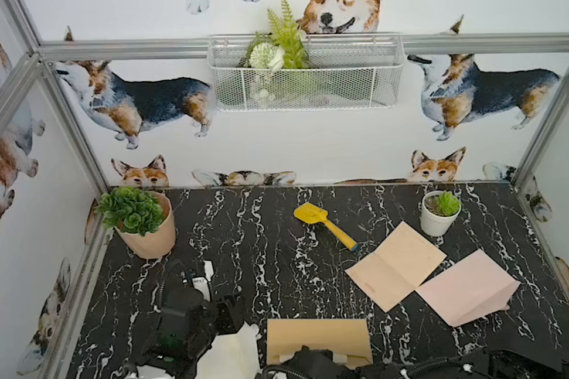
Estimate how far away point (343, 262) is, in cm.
108.1
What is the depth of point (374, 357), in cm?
91.8
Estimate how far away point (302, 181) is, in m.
1.277
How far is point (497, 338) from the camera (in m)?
0.506
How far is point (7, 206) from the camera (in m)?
0.842
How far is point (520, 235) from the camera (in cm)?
113.9
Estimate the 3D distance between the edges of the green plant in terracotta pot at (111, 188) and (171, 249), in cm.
18.9
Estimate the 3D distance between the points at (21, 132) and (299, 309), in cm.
69.1
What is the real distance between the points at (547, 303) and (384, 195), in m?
0.476
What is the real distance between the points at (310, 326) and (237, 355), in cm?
16.9
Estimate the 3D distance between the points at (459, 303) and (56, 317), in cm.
93.9
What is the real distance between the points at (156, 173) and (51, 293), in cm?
41.9
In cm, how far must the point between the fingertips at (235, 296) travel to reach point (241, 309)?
5.3
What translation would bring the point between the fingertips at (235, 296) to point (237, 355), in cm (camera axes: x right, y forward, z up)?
-0.2, 4.3, -13.2
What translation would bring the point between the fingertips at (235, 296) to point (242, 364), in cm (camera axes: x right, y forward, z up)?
1.3, 1.1, -14.1
